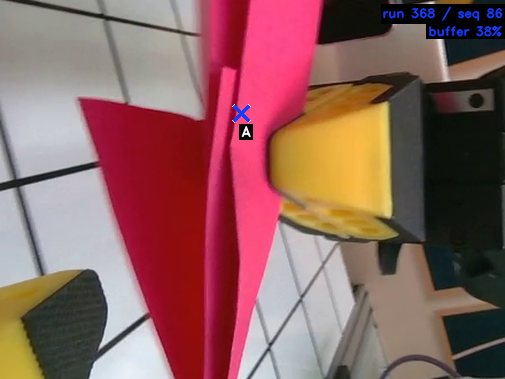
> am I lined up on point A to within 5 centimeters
yep
